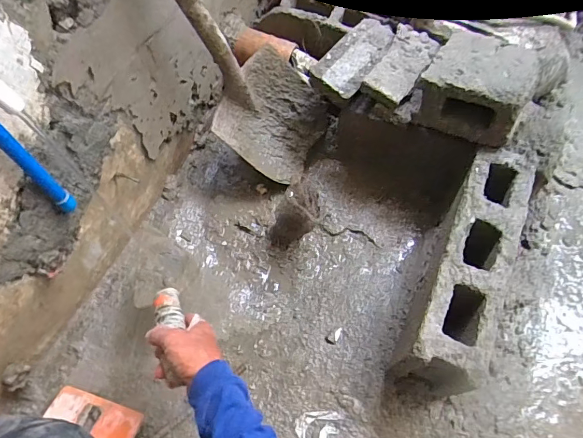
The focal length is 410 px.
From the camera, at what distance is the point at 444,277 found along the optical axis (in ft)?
1.982

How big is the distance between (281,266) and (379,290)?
19.6 centimetres

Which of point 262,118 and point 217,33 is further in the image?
point 262,118

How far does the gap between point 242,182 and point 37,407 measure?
571 millimetres

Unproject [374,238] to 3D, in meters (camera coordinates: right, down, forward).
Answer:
(0.169, 0.040, 0.851)

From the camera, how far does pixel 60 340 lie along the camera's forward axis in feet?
2.410

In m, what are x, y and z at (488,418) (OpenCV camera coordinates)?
(0.318, 0.321, 0.680)

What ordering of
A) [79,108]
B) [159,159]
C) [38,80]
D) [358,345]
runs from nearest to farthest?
[38,80], [79,108], [358,345], [159,159]

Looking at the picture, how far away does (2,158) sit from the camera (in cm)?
50.9

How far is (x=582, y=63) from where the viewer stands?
1128 millimetres

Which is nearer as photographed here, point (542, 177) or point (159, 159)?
point (542, 177)

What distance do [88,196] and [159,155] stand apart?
191 millimetres

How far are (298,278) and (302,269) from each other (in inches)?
0.93

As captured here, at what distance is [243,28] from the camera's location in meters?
0.902

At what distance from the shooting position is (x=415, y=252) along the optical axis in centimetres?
82.4

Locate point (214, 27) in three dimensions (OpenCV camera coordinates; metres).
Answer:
(-0.128, -0.315, 0.673)

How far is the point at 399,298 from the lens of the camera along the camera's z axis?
0.765 metres

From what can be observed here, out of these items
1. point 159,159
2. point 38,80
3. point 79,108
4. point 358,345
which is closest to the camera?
point 38,80

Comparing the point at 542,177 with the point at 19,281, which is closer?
the point at 19,281

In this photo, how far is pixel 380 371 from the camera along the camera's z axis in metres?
0.702

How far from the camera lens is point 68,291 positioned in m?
0.718

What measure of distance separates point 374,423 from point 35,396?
577 mm

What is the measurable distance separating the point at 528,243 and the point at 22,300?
3.023ft
